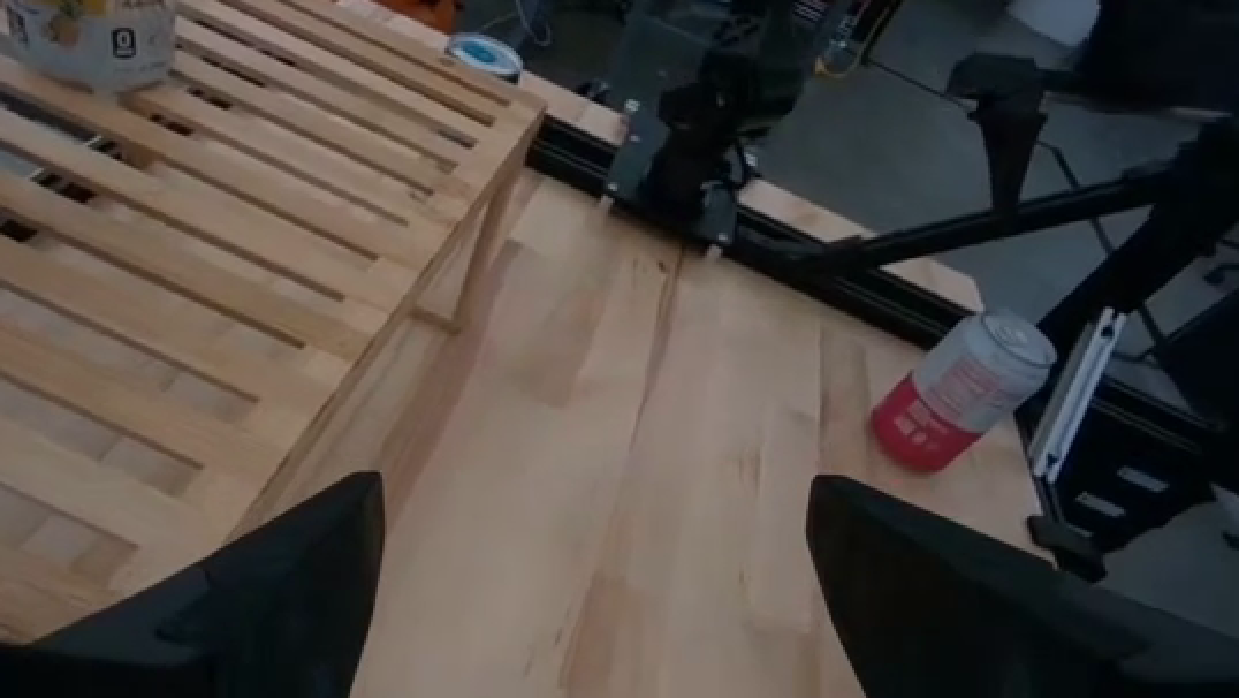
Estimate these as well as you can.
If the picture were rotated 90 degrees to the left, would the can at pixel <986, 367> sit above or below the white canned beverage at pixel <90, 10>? above
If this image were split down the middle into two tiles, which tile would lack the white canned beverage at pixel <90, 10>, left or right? right
